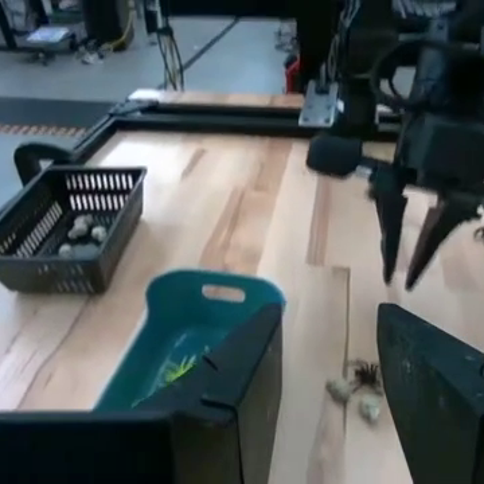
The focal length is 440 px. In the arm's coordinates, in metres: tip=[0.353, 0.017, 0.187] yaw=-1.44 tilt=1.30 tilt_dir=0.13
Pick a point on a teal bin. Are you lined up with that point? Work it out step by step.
Teal bin: at (202, 301)
Spot straight below the gripper: below the picture
Offset right in the picture ≈ -0.080 m
Offset up in the picture ≈ 0.171 m
Picture right, in the arm's axes = (cos(yaw), sin(yaw)) = (cos(-1.44), sin(-1.44)) = (0.130, -0.991)
Picture up, in the arm's axes = (-sin(yaw), cos(yaw)) = (0.991, 0.130)
Move = offset right × picture right + offset up × picture up = -0.080 × (0.130, -0.991) + 0.171 × (0.991, 0.130) = (0.159, 0.102) m
New position = tip + move = (0.353, 0.017) + (0.159, 0.102) = (0.512, 0.119) m
Distance to move = √(0.159² + 0.102²) = 0.189 m
Lined up (within 0.02 m)? 0.189 ≥ 0.02, so no
